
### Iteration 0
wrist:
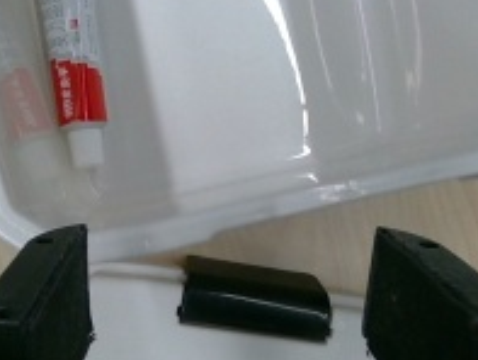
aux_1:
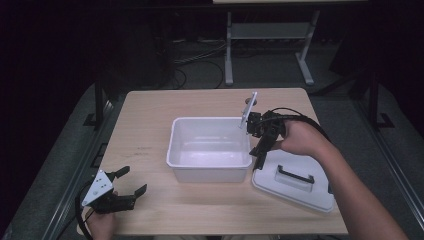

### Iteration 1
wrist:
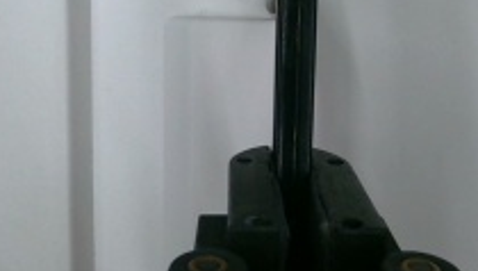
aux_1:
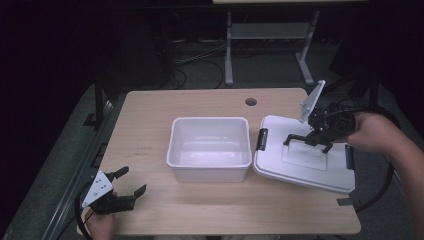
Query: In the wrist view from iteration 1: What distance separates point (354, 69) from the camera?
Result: That's 170 millimetres.
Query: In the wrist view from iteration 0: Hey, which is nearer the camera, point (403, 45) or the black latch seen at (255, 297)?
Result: The black latch seen at (255, 297) sits closer.
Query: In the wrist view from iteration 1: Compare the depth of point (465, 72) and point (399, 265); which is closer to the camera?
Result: That's point (399, 265).
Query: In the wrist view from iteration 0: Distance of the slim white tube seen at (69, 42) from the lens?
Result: The slim white tube seen at (69, 42) sits about 227 millimetres away.
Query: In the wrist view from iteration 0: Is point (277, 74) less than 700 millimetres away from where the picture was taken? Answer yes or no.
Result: Yes.
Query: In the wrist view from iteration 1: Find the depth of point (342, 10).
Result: The camera is 167 millimetres from point (342, 10).
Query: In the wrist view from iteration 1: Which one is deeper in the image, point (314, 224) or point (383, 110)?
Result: It would be point (383, 110).
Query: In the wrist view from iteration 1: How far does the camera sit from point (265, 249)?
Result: It's roughly 77 millimetres from the lens.
